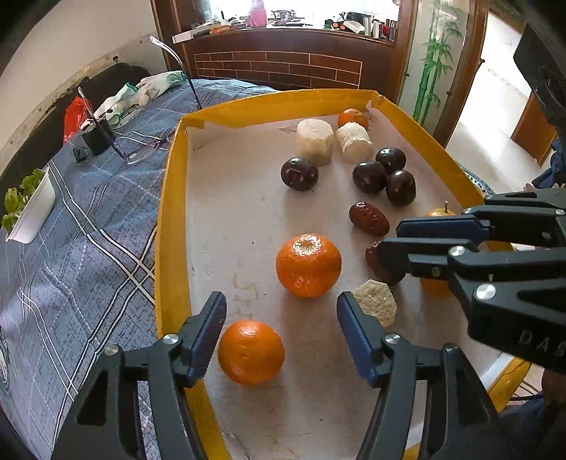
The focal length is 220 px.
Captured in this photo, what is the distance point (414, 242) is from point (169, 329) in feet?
0.413

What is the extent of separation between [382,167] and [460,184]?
0.076 metres

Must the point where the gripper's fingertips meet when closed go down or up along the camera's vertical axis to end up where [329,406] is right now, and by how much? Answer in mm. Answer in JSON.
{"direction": "down", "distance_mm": 63}

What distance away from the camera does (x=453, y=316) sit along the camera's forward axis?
0.373 ft

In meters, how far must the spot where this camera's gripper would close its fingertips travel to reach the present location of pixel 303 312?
0.018

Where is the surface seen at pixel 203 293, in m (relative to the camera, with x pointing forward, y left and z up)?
(0.134, 0.052, -0.037)

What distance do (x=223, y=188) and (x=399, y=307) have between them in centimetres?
16.4

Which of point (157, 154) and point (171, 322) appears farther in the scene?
point (157, 154)

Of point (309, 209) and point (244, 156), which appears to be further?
point (244, 156)

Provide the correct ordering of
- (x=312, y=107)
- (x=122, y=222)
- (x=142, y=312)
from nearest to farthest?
(x=142, y=312), (x=122, y=222), (x=312, y=107)

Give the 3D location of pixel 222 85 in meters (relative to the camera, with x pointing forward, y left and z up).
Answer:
(0.311, 0.107, 0.276)

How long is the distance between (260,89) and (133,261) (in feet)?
1.008

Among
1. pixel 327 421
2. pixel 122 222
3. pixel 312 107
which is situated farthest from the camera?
pixel 312 107

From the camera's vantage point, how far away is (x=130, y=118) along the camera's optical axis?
12.59 inches

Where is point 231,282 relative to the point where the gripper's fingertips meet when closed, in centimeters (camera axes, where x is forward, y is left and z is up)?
(0.7, 3.3, 0.5)

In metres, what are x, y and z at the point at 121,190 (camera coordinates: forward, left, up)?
(0.200, 0.188, 0.055)

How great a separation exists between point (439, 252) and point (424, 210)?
103mm

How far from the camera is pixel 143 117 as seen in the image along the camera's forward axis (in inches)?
11.96

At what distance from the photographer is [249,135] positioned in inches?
8.46

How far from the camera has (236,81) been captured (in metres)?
0.329

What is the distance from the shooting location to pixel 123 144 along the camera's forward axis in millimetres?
264

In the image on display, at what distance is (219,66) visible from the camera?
0.844m

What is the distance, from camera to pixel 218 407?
95 millimetres

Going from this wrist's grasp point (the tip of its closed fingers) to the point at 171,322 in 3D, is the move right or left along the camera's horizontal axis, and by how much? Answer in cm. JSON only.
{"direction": "left", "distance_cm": 5.6}

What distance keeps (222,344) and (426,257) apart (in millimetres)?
106

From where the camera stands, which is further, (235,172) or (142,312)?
(235,172)

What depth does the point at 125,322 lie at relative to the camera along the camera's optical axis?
13.1cm
